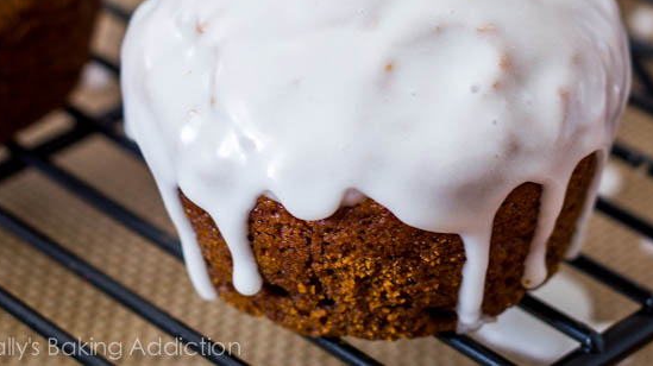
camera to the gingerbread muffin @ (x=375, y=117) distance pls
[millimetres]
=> 207 mm
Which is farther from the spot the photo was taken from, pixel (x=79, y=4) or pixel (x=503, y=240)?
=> pixel (x=79, y=4)
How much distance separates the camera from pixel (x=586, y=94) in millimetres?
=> 215 mm
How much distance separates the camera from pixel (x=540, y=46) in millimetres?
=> 214 mm
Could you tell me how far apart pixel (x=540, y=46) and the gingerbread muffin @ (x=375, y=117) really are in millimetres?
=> 27 mm
